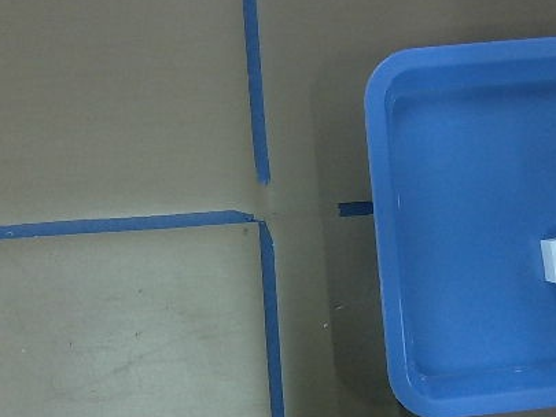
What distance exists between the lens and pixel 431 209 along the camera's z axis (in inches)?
18.98

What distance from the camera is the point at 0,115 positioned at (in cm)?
48.7

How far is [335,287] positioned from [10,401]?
10.29 inches

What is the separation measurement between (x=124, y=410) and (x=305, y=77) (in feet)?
0.95

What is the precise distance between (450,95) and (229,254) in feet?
0.68

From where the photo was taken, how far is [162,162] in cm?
48.6

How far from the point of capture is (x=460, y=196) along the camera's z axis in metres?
0.48

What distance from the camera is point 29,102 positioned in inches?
19.18

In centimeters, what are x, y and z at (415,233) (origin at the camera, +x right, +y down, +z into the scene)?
(10.5, 1.9, 48.2)

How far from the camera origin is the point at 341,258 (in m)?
0.48

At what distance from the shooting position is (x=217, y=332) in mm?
484

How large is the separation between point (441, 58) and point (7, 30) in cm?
31.5

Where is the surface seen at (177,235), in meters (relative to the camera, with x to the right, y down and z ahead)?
(-0.075, 0.020, 0.485)

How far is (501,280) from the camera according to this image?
481 mm

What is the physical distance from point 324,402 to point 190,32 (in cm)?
29.8

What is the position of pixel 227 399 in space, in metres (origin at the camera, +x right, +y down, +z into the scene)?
(-0.039, 0.147, 0.483)

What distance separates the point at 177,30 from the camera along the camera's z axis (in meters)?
0.49

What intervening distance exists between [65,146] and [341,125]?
8.12 inches
